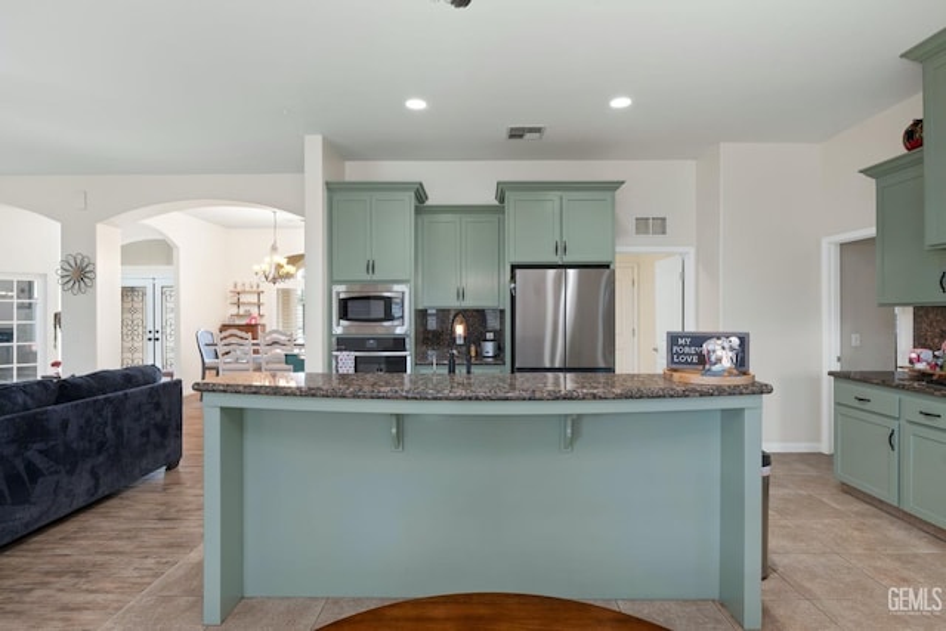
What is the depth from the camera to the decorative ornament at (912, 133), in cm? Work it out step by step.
Edges: (913, 119), (912, 151)
Real size across the line of sight ≈ 20.2 cm
Size in pixels = √((913 − 912)² + (151 − 119)²) = 32 px
Focal length ≈ 530 px
Depth = focal length × real size / size in pixels = 530 × 20.2 / 32 = 334.6 cm
